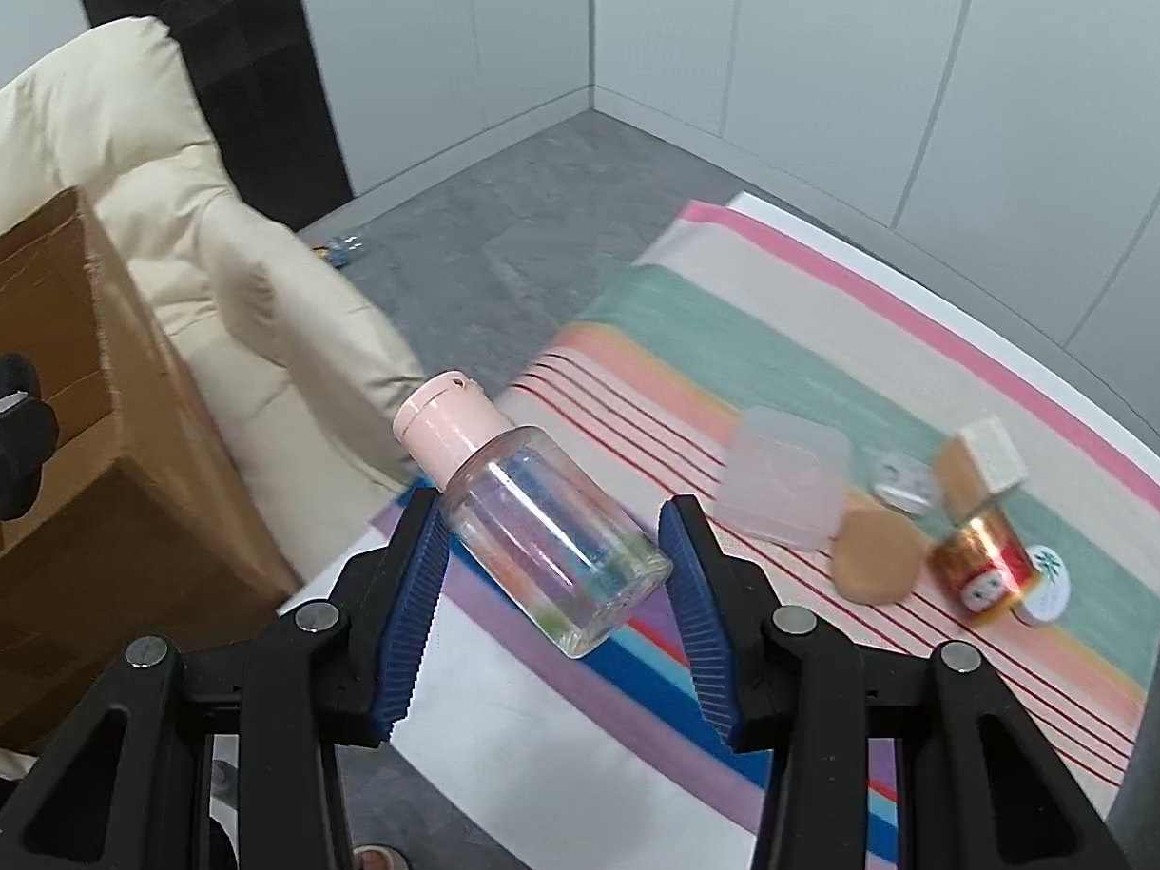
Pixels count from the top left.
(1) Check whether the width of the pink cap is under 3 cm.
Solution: Yes.
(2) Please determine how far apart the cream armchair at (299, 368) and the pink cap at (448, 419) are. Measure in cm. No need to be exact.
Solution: 35
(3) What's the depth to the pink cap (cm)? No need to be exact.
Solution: 11
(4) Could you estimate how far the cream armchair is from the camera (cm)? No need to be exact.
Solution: 42
